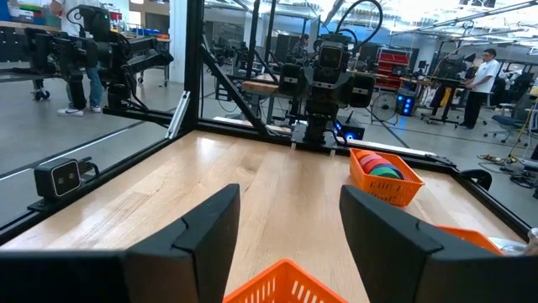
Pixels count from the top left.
Query: How far are the tips of the gripper jaws from the orange basket at (284, 284)?
Result: 7.2 inches
